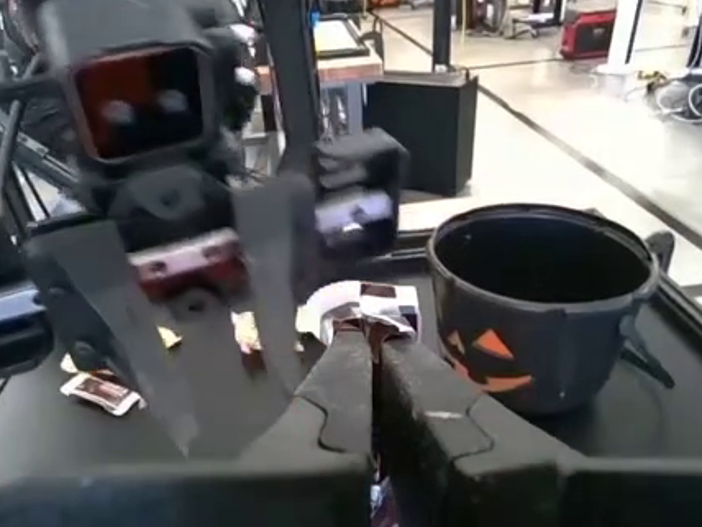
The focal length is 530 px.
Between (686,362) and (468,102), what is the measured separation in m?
2.23

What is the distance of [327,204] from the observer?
0.20m

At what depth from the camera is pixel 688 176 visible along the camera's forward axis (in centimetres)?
274.0

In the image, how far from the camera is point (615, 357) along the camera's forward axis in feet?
1.42

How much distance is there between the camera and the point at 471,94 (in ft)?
8.51

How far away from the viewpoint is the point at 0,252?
0.542 ft

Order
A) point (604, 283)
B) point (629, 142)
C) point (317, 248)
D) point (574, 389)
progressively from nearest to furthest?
point (317, 248) < point (574, 389) < point (604, 283) < point (629, 142)

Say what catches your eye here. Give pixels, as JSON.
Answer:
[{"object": "dark brown candy", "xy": [361, 317]}]

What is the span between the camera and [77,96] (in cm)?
14.9

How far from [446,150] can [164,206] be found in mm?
2538

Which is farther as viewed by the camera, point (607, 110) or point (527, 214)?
point (607, 110)

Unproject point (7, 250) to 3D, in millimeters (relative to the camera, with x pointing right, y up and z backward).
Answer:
(-113, 4, -167)

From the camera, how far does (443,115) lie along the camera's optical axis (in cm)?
253.8

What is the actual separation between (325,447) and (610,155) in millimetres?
3369

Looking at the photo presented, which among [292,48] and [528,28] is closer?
[292,48]

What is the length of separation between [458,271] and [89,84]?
1.332 ft

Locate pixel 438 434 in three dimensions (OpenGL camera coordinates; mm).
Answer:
(11, -21, -66)

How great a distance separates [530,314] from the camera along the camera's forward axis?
15.20 inches
